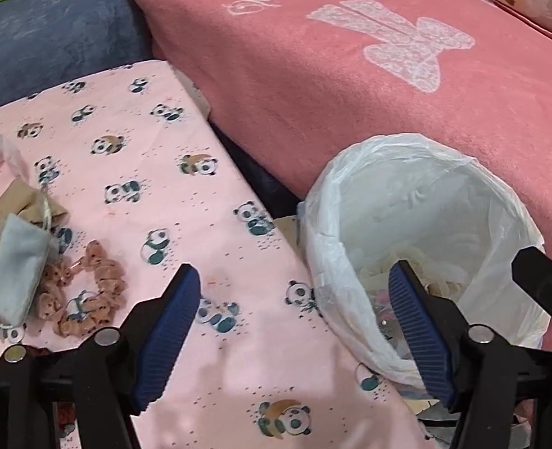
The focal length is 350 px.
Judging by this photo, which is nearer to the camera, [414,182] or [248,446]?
[248,446]

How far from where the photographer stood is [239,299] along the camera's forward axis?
0.825 feet

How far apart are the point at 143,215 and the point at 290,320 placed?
14.9 cm

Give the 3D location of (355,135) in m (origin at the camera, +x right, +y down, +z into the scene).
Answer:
(0.098, -0.108, 0.409)

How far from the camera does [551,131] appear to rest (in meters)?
0.360

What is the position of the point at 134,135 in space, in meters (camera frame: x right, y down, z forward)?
(-0.149, -0.088, 0.330)

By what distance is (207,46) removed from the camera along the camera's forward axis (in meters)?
0.485

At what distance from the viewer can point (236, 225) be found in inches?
11.29

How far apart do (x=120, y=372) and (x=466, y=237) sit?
0.413m

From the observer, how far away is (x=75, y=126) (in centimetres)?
32.8

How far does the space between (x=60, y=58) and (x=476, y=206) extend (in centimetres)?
73.0

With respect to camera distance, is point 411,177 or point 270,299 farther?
point 411,177

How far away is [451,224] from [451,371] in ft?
1.203

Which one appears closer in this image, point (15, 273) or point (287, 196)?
point (15, 273)

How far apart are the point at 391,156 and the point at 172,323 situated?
300 mm

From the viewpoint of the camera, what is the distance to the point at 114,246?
10.30 inches

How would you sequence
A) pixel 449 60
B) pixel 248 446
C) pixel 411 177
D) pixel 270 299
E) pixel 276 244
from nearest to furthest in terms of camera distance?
pixel 248 446
pixel 270 299
pixel 276 244
pixel 411 177
pixel 449 60

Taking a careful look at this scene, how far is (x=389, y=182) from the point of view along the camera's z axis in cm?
37.1

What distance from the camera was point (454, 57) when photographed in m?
0.424

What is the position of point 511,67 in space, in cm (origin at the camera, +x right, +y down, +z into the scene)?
(40.0, -25.0, 44.0)

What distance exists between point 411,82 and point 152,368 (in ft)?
1.300

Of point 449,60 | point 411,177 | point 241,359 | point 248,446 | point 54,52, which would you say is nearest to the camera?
point 248,446

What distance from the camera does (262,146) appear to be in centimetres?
53.7
